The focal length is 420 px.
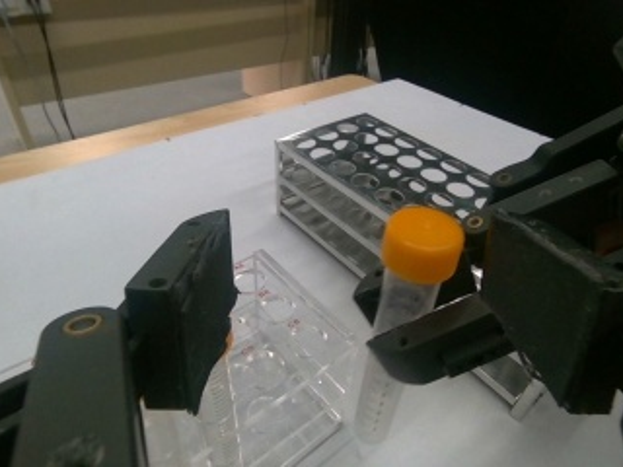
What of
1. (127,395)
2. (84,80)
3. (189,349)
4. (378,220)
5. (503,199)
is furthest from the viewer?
(84,80)

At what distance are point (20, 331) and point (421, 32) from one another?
140.3 centimetres

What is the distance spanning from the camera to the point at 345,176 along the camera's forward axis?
0.299 metres

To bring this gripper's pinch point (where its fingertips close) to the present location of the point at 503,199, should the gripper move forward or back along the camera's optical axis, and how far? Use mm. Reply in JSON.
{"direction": "forward", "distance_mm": 37}

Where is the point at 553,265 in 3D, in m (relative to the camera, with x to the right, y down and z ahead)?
(0.042, 0.006, 0.072)

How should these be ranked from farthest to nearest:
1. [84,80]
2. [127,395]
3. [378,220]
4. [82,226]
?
[84,80], [82,226], [378,220], [127,395]

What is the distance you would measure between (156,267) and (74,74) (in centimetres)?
160.6

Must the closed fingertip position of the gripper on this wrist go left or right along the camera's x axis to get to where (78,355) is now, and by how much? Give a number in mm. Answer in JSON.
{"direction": "left", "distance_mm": 46}

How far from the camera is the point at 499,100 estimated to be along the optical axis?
3.920ft

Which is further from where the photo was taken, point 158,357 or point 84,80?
point 84,80

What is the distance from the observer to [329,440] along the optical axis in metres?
0.225

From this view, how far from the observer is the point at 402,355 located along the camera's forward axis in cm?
11.9

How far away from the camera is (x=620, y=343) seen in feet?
0.210

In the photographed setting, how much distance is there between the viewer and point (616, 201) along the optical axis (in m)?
0.134

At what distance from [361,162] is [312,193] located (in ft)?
0.148

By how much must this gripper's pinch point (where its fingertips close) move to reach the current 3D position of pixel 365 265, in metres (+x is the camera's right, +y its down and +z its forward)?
(0.028, 0.021, 0.197)

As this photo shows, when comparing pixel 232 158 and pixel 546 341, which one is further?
pixel 232 158

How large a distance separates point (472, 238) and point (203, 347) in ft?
0.306

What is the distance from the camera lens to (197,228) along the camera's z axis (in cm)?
9.5

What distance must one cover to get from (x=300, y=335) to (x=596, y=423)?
18.4 cm

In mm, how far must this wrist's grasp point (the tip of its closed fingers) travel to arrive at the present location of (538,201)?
67

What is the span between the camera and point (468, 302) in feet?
0.390

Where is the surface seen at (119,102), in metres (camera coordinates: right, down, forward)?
(-0.985, -0.676, 2.175)

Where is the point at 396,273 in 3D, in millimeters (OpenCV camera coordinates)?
(23, 11, 113)

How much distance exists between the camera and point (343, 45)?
1.539 meters

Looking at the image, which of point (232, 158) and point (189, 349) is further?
point (232, 158)

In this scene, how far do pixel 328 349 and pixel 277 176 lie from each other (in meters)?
0.200
